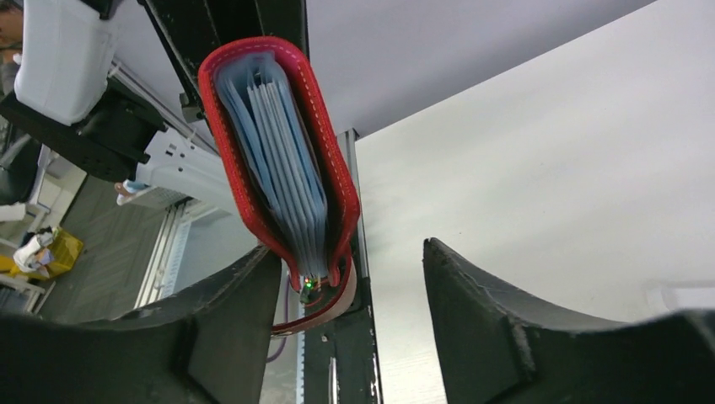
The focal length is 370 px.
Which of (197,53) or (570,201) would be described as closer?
(197,53)

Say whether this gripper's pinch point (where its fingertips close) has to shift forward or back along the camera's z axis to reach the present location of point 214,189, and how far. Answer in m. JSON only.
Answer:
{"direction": "forward", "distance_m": 0.301}

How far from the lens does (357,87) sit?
0.721 meters

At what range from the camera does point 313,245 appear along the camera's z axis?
0.117 m

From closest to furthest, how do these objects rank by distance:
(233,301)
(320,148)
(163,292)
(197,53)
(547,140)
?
1. (233,301)
2. (320,148)
3. (197,53)
4. (547,140)
5. (163,292)

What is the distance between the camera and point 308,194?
0.108 metres

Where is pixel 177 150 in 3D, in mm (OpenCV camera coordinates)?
(-213, -64, 434)

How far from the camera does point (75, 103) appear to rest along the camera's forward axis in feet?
1.123

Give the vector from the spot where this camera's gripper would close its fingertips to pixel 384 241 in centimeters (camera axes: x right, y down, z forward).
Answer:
(4.8, 4.4, 43.7)

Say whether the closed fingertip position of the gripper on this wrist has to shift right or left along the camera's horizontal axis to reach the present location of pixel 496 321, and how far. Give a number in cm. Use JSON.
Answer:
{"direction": "right", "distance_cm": 2.9}

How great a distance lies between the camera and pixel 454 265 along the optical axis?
109mm

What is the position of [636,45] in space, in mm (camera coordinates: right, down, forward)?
(431, -244, 555)

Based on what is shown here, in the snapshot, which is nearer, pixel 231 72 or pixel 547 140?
pixel 231 72

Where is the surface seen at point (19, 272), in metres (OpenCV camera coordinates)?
(-2.679, 0.551, 2.884)

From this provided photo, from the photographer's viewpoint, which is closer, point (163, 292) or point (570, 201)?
point (570, 201)

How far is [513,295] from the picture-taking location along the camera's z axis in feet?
0.284

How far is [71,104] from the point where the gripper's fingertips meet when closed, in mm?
348

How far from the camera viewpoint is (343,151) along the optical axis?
763 millimetres

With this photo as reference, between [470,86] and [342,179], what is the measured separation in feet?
2.303

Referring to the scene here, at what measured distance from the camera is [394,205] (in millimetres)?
619

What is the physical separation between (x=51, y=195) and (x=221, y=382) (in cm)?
482.7

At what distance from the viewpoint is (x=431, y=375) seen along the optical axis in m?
0.441

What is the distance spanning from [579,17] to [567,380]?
772 mm

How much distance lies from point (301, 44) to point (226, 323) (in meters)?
0.132

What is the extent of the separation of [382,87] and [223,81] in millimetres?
642

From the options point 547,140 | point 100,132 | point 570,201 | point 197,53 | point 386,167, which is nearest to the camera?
point 197,53

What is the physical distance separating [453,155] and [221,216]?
551 mm
